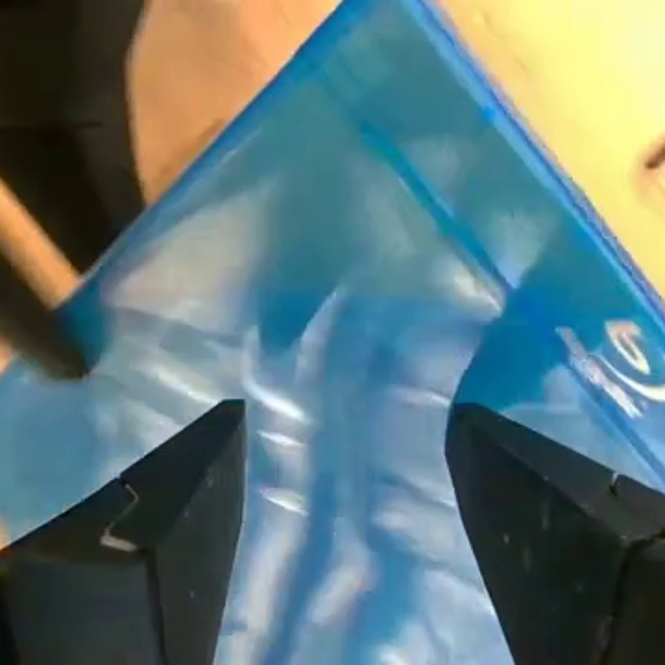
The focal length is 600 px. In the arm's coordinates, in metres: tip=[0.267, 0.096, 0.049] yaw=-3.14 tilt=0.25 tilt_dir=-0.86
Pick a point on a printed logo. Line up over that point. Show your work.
Printed logo: at (630, 361)
Spot straight below the gripper: (368, 411)
Error right in the image ≈ 0.047 m
Error up in the image ≈ 0.014 m
Image right, in the arm's axes = (cos(yaw), sin(yaw)) = (cos(-3.14), sin(-3.14)) = (-1.000, -0.002)
Image up, in the arm's axes = (-sin(yaw), cos(yaw)) = (0.002, -1.000)
Move = error right · image right + error up · image up = 0.047 · (-1.000, -0.002) + 0.014 · (0.002, -1.000) = (-0.047, -0.014) m
Target = tip + move = (0.267, 0.096) + (-0.047, -0.014) = (0.220, 0.082) m
Distance to move = √((-0.047)² + (-0.014)²) = 0.049 m
Already lined up (within 0.02 m)? 0.049 ≥ 0.02, so no
